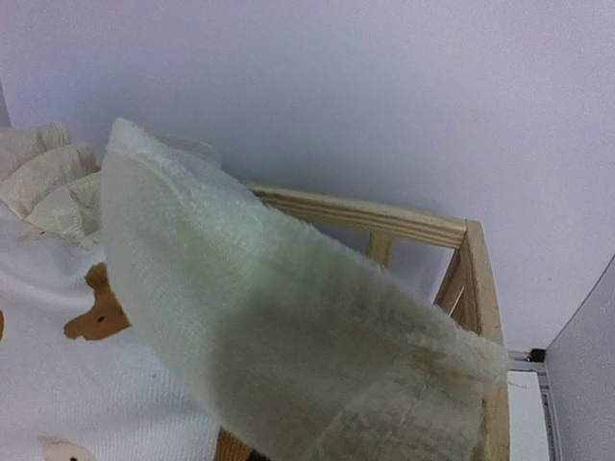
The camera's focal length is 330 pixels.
<question>So how far away from us is the point at column 479, row 92 in this picture? Roughly is fine.</question>
<answer>12 inches</answer>
<question>camera distance: the point at column 402, row 143 less than the point at column 546, row 305? Yes or no?</question>
<answer>yes</answer>
<question>From this vantage point, how far off is the point at column 379, row 102? Roughly is fine.</question>
<answer>13 inches</answer>
<question>How much is the distance from the point at column 546, row 305 to the point at column 402, row 143? Roughly is fine.</question>
<answer>15 inches</answer>
<question>the camera and the point at column 185, row 36 less than 10 inches apart? Yes or no?</question>
<answer>no</answer>
<question>In the actual world, the point at column 185, row 36 is how far from the point at column 539, row 206? Roughly is fine.</question>
<answer>20 inches</answer>
